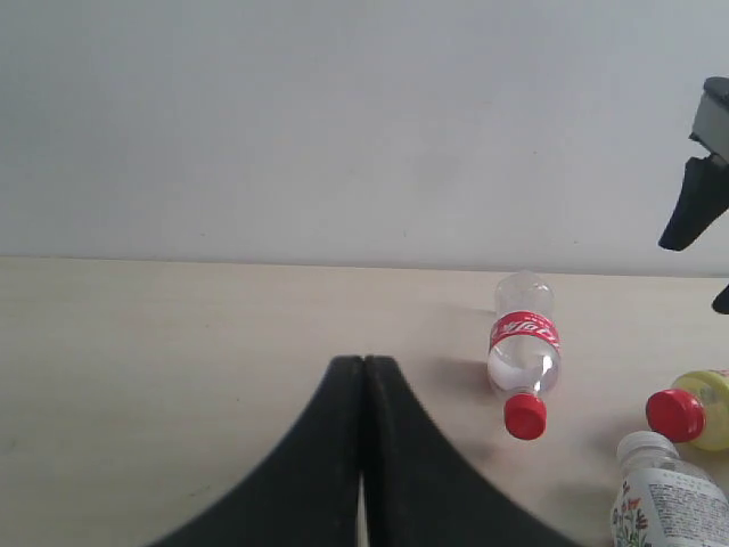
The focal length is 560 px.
1. I need to know which of point (512, 81) and point (524, 523) is farther from the camera.
point (512, 81)
2. Point (403, 499) to point (524, 523), how far (mm)? Digits only.
14
3. How far away from the viewer does point (519, 333) sit (mm)? Digits only.
495
